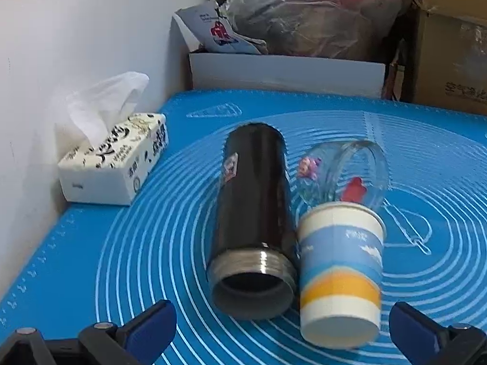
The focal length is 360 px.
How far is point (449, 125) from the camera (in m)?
0.52
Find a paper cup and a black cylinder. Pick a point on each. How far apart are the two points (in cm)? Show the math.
Paper cup: at (340, 236), depth ≈ 23.4 cm
Black cylinder: at (252, 262), depth ≈ 22.0 cm
Gap across the image ≈ 5.9 cm
Depth gap = 23.4 − 22.0 = 1.4 cm
Straight-line distance = √(gap across the image² + depth gap²) = √(5.9² + 1.4²) = 6.1 cm
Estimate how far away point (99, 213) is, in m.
0.34
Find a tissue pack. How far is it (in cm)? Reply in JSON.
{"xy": [108, 173], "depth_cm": 32.6}
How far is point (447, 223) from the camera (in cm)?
33.8
